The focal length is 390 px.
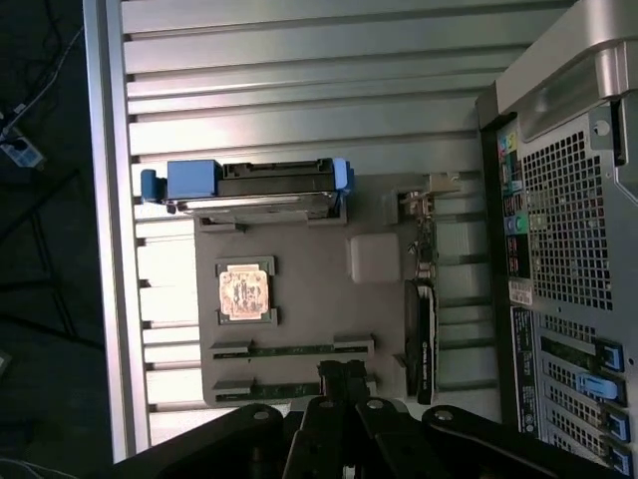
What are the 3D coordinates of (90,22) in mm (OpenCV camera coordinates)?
(-221, -215, 377)

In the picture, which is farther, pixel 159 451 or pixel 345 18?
pixel 345 18

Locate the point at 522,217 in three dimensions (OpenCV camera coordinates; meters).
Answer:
(0.168, -0.022, 0.320)

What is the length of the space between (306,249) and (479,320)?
177 mm

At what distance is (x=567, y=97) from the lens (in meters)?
0.249

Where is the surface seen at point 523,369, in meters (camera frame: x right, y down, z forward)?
(0.185, 0.113, 0.350)

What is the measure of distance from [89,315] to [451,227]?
1.176 metres

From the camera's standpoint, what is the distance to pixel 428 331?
28.9 cm

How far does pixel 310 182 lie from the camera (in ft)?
0.717

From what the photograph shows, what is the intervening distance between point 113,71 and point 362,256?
1.054ft

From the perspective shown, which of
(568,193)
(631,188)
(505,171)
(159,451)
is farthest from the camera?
(505,171)

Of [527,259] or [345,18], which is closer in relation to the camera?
[527,259]

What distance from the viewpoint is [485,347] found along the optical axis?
0.368m

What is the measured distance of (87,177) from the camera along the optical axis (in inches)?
46.95

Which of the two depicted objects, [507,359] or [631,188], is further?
[507,359]

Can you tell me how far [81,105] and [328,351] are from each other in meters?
1.249

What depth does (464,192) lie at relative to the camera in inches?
14.62

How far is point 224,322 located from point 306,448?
0.930ft

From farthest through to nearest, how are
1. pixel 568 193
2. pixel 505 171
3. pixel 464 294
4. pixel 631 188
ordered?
1. pixel 464 294
2. pixel 505 171
3. pixel 568 193
4. pixel 631 188

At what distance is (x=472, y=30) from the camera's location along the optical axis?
0.372 metres

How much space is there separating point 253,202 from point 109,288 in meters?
0.233

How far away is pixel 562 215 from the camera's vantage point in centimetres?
26.8

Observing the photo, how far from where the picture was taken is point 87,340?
1095 mm
